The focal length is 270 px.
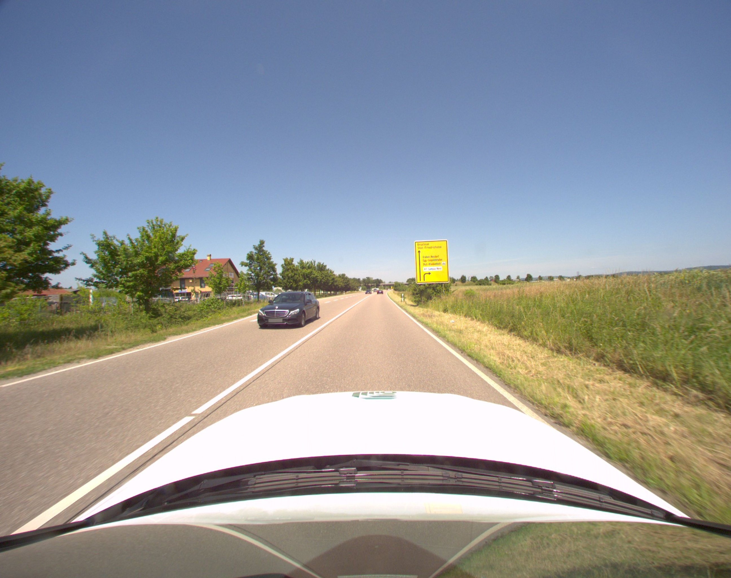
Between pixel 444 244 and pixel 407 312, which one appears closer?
pixel 407 312

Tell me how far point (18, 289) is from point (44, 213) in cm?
681

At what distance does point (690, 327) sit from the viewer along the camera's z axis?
491cm

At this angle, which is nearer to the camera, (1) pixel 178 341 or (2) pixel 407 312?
(1) pixel 178 341

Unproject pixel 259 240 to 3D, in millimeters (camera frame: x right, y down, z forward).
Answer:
(-14183, -5866, 34918)

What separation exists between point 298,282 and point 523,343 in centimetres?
4304

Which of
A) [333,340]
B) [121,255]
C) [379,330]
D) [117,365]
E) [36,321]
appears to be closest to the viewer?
[117,365]

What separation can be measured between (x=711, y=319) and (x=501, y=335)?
3.99m

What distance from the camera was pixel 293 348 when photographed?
23.0 feet

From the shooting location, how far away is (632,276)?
10097 millimetres

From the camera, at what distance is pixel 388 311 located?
1821 centimetres

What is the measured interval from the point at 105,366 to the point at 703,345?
10.8 meters

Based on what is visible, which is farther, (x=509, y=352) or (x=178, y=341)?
(x=178, y=341)

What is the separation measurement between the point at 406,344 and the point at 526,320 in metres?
3.78

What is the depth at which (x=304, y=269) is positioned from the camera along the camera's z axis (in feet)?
180

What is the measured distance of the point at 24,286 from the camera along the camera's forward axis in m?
7.75

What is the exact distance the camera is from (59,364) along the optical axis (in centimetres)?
587

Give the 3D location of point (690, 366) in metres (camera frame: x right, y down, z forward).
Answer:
(4.61, 1.12, 3.94)

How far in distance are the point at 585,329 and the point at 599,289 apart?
527 centimetres

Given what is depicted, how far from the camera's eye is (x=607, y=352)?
17.0ft

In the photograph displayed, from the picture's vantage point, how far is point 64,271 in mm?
12934

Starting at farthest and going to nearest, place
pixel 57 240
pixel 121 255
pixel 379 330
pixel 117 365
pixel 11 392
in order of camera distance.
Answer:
1. pixel 121 255
2. pixel 57 240
3. pixel 379 330
4. pixel 117 365
5. pixel 11 392

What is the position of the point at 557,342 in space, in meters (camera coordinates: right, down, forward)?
(4.28, 1.24, 6.26)
